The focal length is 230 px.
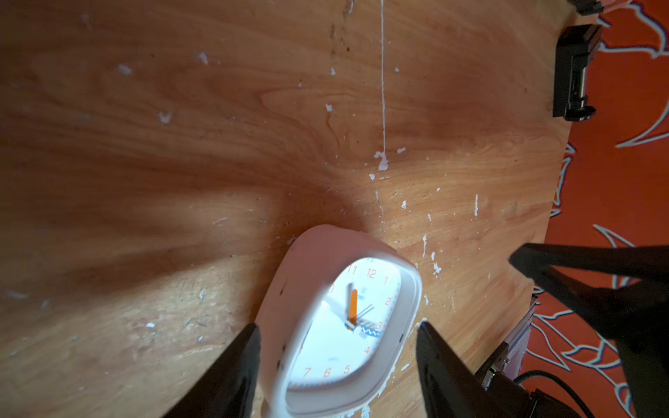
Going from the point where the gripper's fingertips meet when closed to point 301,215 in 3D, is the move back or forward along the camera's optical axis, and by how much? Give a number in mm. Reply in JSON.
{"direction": "forward", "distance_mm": 43}

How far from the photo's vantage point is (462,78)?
0.688ft

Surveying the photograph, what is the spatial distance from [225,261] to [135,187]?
4.8cm

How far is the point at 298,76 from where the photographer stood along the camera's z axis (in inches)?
4.73

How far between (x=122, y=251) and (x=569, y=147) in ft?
2.478

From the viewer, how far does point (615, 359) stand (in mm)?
532

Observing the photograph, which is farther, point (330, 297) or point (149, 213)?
point (330, 297)

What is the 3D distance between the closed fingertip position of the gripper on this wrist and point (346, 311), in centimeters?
7.1

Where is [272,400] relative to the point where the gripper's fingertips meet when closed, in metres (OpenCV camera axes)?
(-0.032, 0.040, 0.019)

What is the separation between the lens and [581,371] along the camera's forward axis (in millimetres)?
582

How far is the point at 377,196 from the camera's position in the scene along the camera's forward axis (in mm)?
173

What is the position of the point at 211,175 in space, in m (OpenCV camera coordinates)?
(-0.057, -0.011, 0.106)

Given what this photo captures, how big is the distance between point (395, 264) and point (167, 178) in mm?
118

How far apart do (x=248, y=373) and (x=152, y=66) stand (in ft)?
0.364

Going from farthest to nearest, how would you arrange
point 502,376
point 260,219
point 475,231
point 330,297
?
1. point 502,376
2. point 475,231
3. point 330,297
4. point 260,219

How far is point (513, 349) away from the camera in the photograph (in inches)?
21.65

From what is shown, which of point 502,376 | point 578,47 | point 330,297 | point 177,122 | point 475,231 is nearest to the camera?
point 177,122

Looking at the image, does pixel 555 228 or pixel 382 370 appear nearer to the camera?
pixel 382 370

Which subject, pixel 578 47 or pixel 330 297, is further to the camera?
pixel 578 47

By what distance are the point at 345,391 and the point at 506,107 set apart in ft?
1.049

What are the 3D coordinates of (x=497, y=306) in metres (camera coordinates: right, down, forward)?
(0.276, 0.170, 0.408)

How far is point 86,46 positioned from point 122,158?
0.034 metres

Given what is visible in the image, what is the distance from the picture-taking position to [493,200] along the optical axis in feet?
1.006

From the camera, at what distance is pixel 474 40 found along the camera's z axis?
208mm

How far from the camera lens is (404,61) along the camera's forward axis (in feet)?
0.533

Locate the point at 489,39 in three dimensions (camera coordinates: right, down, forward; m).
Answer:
(0.144, -0.146, 0.224)

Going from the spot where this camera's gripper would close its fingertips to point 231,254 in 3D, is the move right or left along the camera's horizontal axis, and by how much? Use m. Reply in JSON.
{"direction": "left", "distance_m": 0.054}
